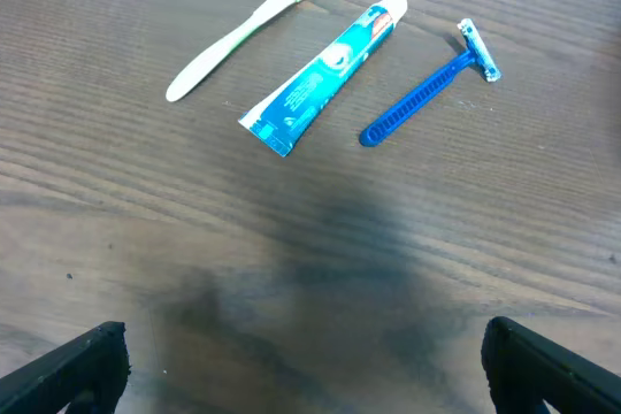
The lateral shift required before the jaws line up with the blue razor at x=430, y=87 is 0.08 metres right.
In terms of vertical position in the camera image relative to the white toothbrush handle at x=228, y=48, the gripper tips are further down.
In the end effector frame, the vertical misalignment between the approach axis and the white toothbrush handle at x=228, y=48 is 0.06 metres up.
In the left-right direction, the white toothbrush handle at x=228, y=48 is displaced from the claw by 0.04 metres left.
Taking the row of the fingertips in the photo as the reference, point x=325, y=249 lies above it.
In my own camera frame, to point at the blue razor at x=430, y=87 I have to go up.
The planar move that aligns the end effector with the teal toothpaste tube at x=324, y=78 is 0.02 metres right and 0.04 metres up.
